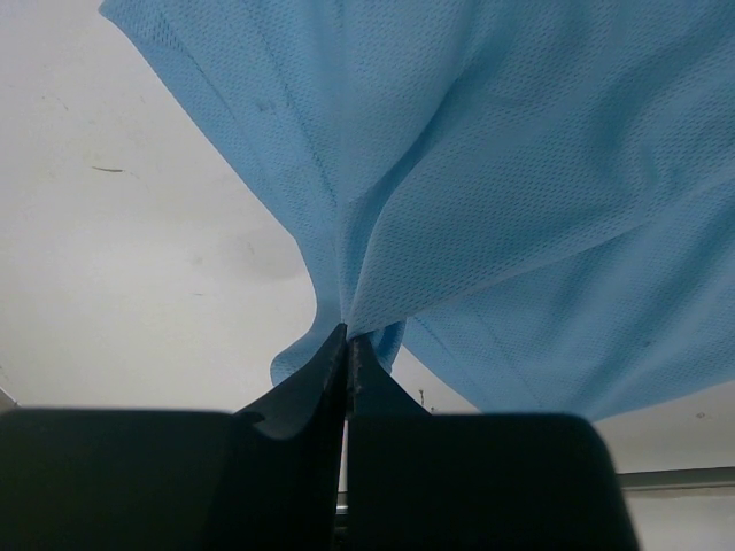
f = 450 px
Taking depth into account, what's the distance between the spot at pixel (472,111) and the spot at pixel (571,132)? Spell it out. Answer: thirty-three millimetres
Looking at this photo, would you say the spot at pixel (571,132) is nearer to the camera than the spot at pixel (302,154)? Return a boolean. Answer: true
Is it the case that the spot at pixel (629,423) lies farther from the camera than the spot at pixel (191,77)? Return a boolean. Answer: true
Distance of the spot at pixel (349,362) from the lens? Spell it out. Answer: one hundred nine millimetres
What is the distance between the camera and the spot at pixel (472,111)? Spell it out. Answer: one hundred forty-six millimetres
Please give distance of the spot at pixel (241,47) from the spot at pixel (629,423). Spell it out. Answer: two hundred forty-seven millimetres
